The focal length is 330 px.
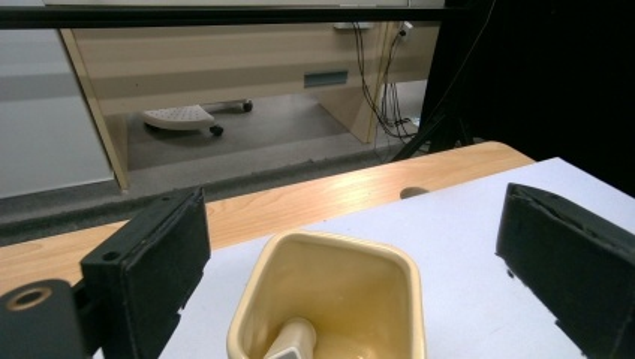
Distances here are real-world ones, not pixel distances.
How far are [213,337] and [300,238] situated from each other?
12.3cm

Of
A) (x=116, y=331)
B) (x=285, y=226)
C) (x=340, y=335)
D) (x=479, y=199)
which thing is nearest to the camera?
(x=116, y=331)

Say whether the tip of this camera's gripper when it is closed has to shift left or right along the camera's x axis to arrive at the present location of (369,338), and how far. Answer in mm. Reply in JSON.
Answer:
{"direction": "right", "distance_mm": 24}

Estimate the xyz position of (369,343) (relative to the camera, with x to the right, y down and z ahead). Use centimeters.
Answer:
(3.4, 10.8, 21.3)

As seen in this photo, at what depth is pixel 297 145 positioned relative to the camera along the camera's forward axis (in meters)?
1.695

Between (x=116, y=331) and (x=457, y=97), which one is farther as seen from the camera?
(x=457, y=97)

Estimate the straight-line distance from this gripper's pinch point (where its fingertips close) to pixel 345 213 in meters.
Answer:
0.285

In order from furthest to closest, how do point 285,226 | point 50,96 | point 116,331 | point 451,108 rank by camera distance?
point 451,108, point 50,96, point 285,226, point 116,331

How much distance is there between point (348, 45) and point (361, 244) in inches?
54.40

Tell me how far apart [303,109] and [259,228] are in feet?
5.812

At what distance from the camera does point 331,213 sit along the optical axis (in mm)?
394

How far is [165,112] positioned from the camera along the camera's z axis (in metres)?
1.630

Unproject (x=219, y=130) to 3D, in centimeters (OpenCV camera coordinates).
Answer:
(-51.8, -25.6, 170.9)

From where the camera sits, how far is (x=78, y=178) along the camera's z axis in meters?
1.213

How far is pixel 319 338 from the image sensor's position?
22.3cm

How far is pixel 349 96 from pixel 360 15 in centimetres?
79.6

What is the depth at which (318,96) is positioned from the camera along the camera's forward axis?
83.79 inches

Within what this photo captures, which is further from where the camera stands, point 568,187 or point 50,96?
point 50,96

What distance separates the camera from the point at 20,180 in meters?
1.129

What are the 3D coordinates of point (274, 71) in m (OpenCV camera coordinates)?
(-0.178, -0.449, 1.341)

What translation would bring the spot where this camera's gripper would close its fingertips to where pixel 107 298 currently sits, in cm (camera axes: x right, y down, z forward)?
(-4.8, 1.4, -5.5)

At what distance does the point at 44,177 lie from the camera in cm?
115.6

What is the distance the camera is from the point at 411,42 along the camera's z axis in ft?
5.025

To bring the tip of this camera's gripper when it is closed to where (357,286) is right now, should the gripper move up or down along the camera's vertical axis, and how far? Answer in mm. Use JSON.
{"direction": "down", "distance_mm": 58}

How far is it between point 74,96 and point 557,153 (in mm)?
1747

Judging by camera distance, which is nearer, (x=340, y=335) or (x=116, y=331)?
(x=116, y=331)

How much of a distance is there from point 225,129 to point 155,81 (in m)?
0.634
